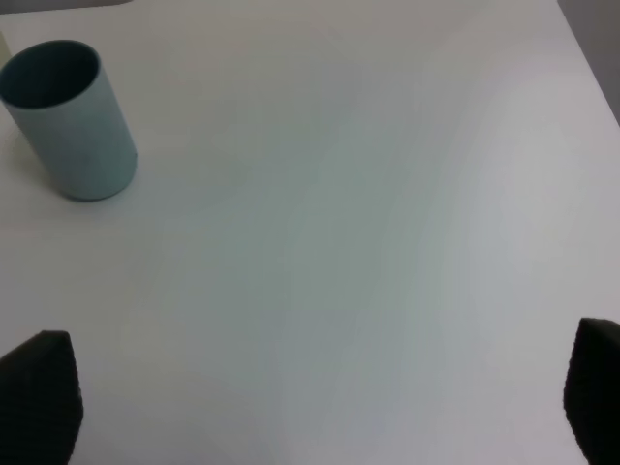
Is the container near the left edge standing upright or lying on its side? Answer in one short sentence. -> It is standing upright.
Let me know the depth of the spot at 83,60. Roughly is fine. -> 408 millimeters
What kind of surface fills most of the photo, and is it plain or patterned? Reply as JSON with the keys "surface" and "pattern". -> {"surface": "tabletop", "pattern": "plain"}
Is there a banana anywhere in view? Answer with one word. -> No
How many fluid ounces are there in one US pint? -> 16 fluid ounces
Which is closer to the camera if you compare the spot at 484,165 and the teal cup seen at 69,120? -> the teal cup seen at 69,120
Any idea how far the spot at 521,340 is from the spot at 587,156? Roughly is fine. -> 173 millimeters
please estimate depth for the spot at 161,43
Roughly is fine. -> 554 millimeters
